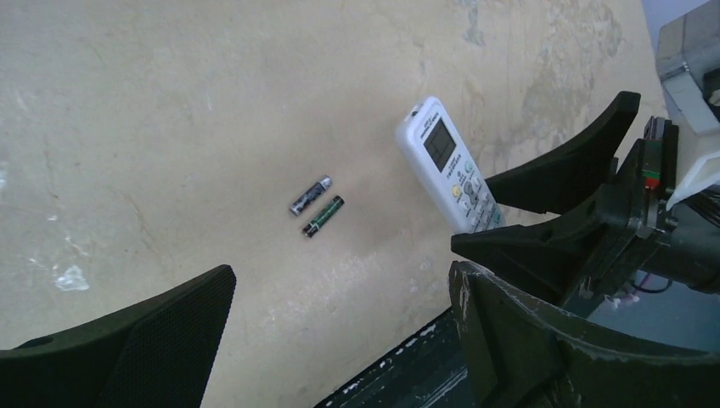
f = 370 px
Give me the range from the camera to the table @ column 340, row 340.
31.9 centimeters
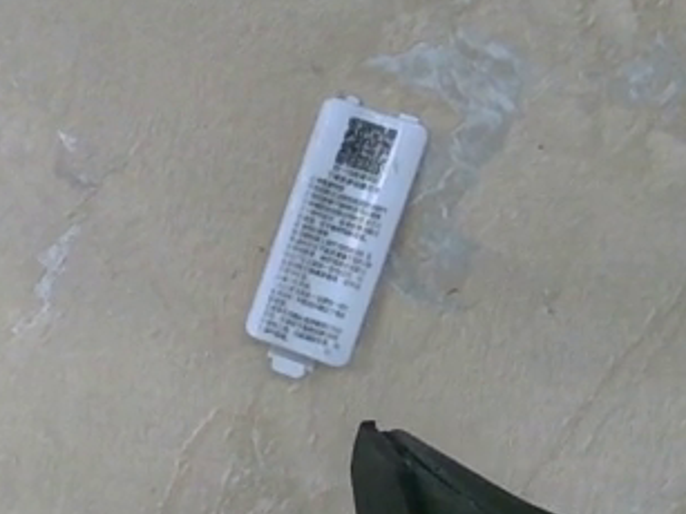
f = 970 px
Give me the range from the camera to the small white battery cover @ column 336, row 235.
21.7 centimeters
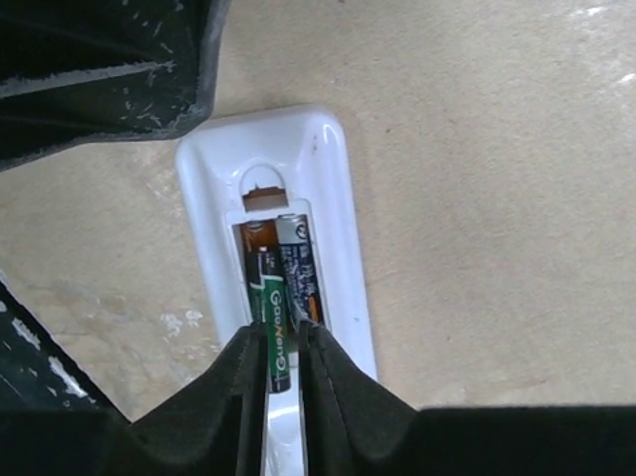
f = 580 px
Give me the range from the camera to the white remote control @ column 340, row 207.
16.7 centimeters
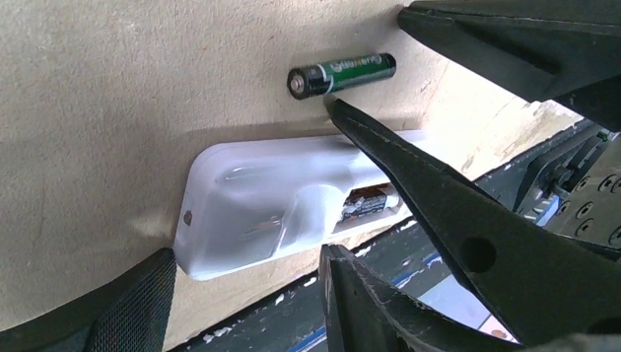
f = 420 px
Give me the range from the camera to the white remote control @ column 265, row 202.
13.4 centimeters
